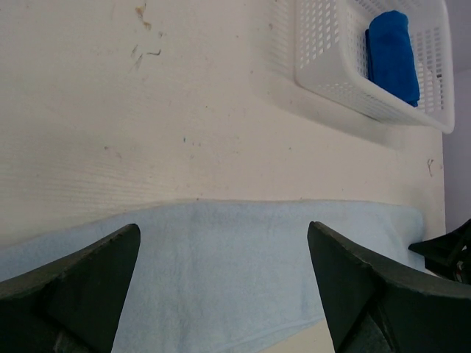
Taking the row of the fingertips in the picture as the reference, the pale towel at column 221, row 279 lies below it.
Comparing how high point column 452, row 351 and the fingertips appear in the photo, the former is lower.
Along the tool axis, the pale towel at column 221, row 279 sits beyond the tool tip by 0.044 meters.
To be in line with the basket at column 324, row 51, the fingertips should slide 0.111 meters to the right.
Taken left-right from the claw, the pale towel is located 0.012 meters to the left.
